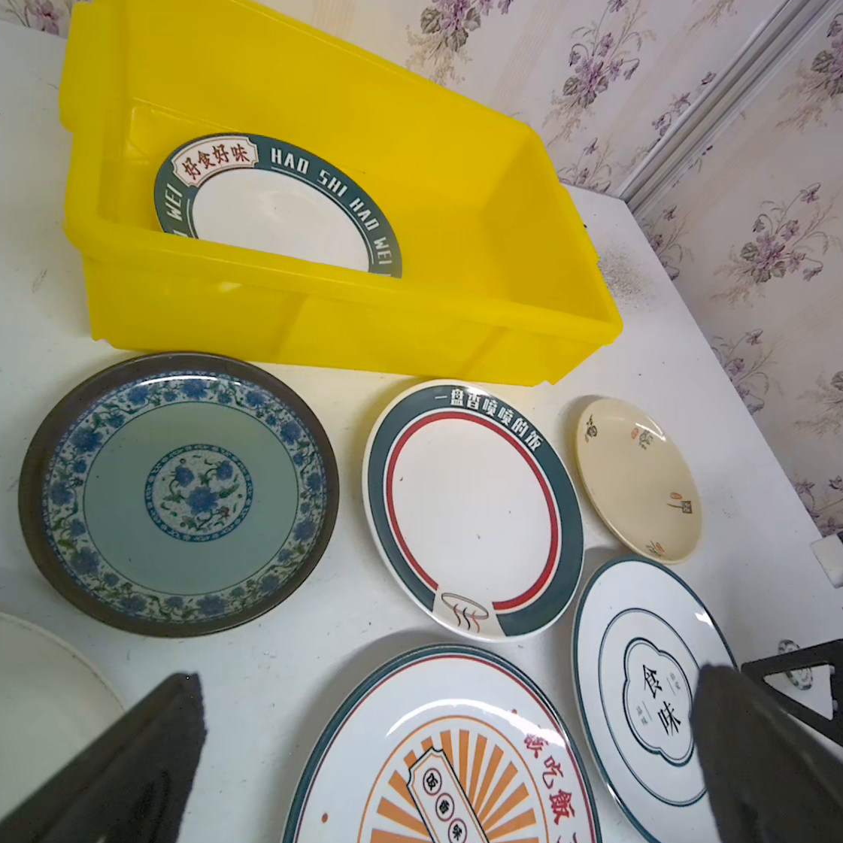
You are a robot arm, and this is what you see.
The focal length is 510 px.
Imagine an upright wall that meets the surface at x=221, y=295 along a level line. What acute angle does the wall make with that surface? 7°
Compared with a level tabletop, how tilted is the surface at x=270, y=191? 7°
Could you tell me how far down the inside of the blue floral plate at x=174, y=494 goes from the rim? 14 mm
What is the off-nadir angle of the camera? 40°
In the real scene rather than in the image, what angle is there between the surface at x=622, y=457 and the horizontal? 0°
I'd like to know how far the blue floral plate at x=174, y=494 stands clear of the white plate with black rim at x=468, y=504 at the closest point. 21 mm
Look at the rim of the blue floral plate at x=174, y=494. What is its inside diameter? 138 mm
